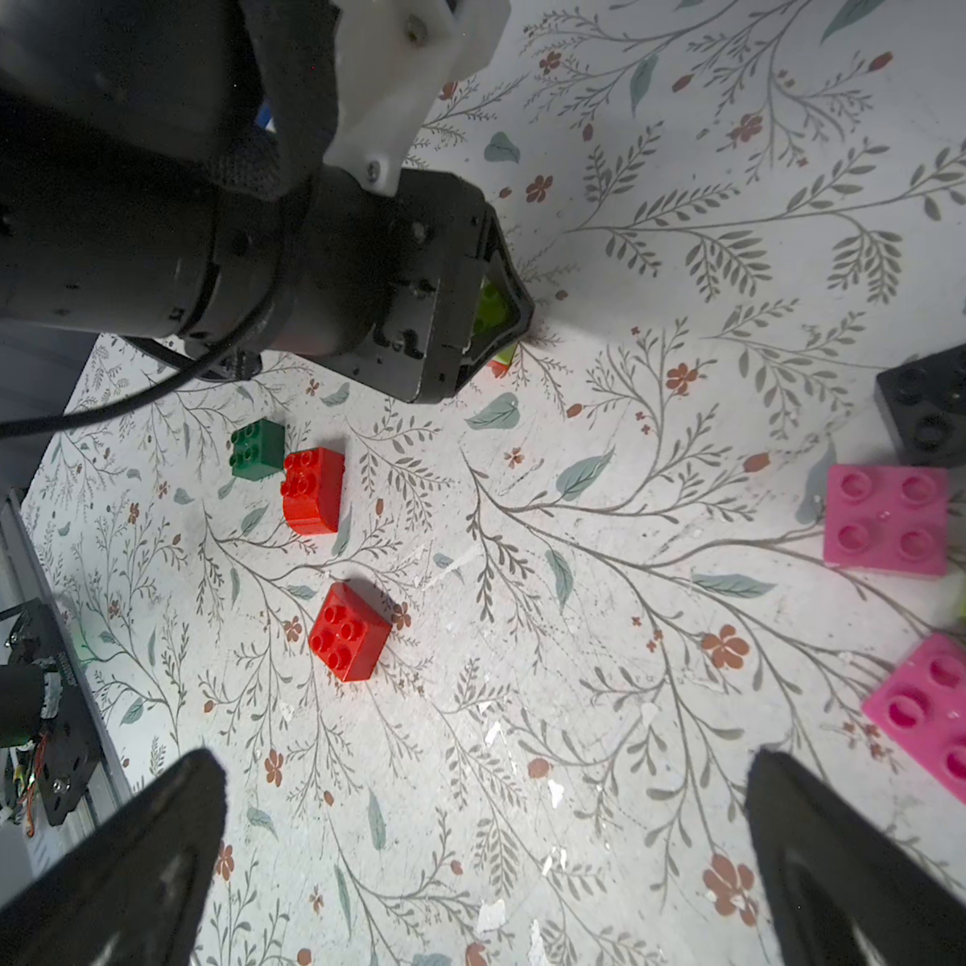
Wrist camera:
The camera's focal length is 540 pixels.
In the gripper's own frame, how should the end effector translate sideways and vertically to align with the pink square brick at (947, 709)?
right by 130 mm, then down by 38 mm
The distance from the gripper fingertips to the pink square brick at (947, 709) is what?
roughly 144 mm
